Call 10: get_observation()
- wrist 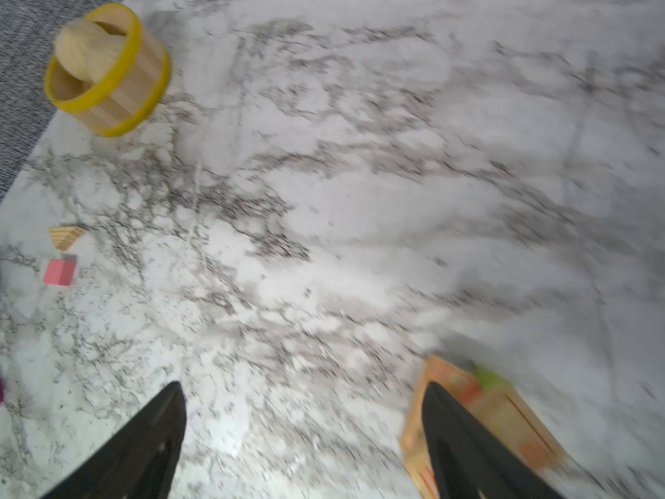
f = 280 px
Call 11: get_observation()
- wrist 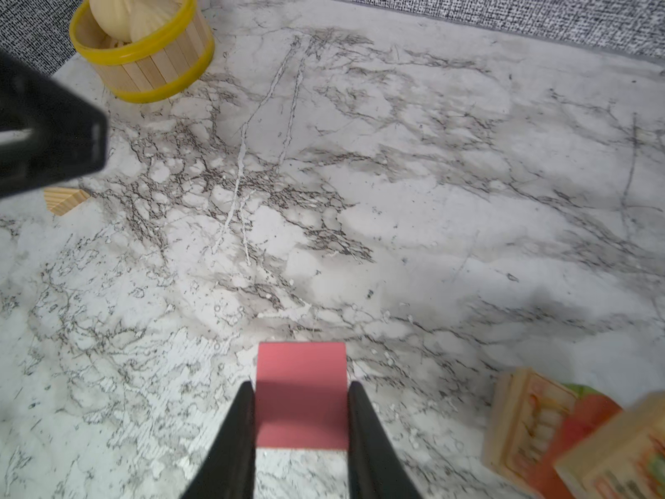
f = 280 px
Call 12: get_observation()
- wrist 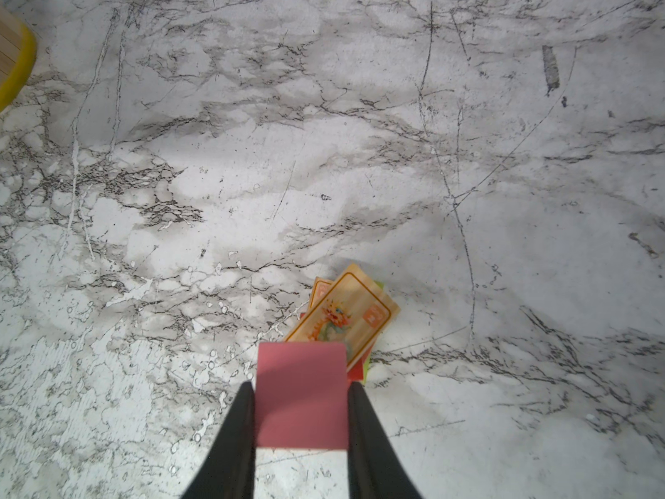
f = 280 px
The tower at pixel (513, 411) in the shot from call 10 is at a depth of 13.4 cm.
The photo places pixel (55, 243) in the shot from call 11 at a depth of 27.7 cm.
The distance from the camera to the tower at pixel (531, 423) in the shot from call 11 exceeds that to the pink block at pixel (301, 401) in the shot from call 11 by 9.5 cm.
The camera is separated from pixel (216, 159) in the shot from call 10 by 32.3 cm.
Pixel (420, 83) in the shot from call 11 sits 32.9 cm from the camera.
